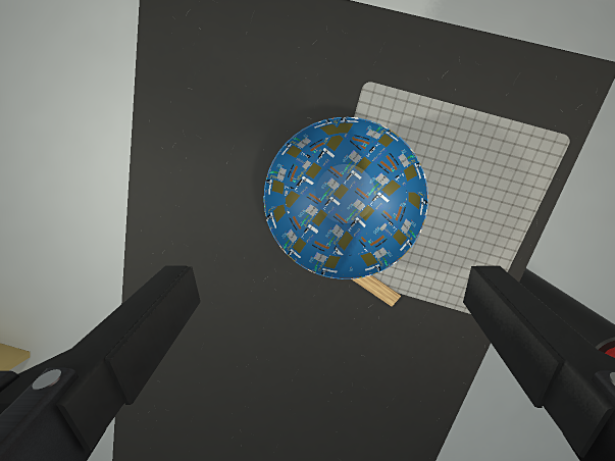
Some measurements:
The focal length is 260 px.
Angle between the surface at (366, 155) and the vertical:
50 degrees
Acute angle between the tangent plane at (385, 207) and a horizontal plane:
39 degrees
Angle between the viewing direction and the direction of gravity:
19 degrees
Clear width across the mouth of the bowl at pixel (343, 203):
8.3 in
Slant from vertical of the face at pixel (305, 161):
44 degrees
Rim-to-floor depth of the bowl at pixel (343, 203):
3.4 in
